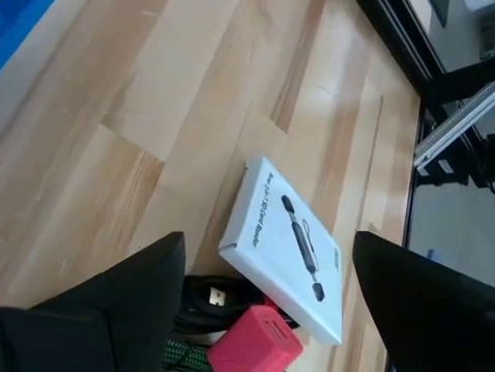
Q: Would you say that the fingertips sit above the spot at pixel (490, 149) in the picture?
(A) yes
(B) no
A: (B)
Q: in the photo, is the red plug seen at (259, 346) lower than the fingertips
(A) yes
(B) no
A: (A)
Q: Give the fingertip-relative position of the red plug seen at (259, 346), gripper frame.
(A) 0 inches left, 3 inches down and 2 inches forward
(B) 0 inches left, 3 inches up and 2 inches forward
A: (A)
